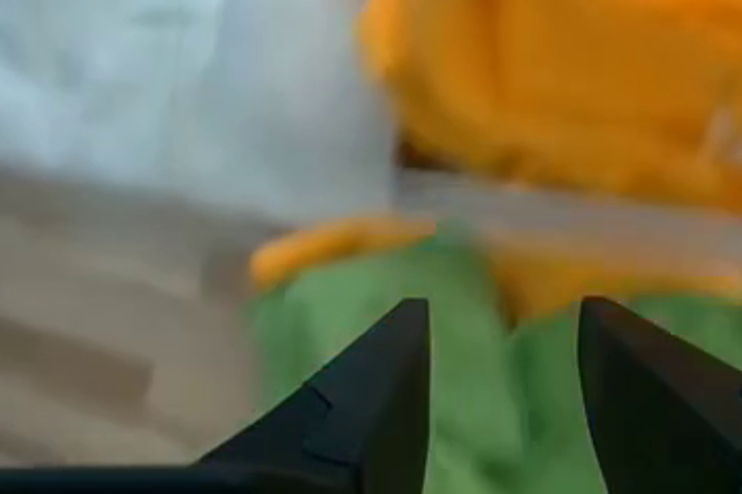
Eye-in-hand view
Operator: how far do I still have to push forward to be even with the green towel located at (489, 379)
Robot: About 5.5 inches.
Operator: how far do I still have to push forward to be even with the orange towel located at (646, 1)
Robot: About 4.6 inches.
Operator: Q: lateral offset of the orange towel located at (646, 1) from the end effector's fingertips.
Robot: Right: 1.9 inches.
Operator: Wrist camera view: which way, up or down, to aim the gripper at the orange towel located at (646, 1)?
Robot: Up.
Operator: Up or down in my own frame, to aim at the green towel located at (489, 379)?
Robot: Down.
